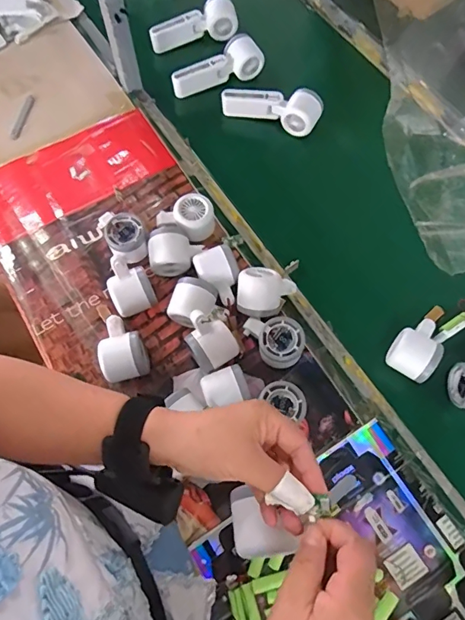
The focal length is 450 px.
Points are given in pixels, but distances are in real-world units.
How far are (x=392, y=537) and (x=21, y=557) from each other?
1.511 ft

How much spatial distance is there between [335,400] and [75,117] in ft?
2.06

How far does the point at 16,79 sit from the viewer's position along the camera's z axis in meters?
0.81

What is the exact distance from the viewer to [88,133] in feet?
2.49

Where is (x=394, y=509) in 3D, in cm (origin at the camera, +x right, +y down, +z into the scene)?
(19.6, 24.1, 54.2)

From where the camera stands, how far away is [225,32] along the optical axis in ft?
2.79

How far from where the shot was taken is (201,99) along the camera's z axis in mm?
832

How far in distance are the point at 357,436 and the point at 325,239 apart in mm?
388

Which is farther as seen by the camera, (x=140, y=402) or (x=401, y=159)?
(x=140, y=402)

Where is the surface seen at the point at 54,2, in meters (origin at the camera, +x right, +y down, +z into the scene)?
(-0.344, -0.596, 0.870)

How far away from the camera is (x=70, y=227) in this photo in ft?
2.27

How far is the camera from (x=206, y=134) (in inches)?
33.51

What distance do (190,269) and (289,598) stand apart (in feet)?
1.49

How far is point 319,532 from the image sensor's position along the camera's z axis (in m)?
0.32

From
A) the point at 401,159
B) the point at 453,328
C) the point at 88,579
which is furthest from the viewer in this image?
the point at 453,328

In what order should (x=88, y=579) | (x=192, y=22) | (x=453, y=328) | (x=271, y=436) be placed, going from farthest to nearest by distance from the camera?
(x=192, y=22), (x=453, y=328), (x=271, y=436), (x=88, y=579)

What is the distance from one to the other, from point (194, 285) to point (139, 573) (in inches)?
13.56

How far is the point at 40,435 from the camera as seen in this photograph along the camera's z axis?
326 mm

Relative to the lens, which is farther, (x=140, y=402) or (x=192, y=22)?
(x=192, y=22)

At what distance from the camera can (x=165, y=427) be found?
1.084ft

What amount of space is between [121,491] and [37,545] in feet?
0.51

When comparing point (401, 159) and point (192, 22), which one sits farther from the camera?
point (192, 22)

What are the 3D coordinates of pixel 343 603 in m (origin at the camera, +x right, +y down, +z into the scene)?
(0.069, 0.182, 0.278)
